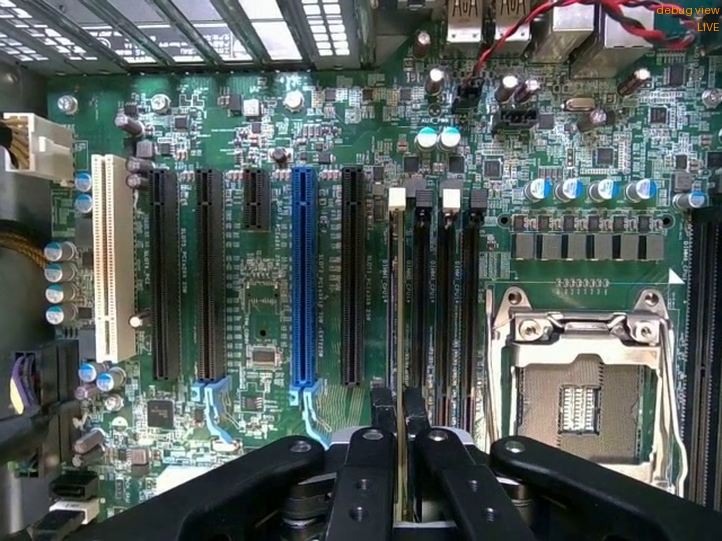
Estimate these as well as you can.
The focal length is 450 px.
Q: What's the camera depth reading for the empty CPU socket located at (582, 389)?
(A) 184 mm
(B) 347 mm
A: A
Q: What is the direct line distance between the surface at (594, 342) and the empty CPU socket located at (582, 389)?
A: 22 mm
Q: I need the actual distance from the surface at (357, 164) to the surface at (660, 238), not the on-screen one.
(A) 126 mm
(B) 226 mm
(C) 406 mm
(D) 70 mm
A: A
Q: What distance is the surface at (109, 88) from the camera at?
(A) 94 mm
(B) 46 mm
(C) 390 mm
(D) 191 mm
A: D
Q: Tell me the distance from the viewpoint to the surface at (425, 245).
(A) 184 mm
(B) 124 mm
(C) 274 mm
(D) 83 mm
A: A
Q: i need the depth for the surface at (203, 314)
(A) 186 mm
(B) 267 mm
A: A
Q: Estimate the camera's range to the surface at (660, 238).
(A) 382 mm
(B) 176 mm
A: B
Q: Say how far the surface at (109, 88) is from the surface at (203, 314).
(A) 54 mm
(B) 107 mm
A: B
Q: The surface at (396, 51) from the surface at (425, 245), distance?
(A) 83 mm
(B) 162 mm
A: A
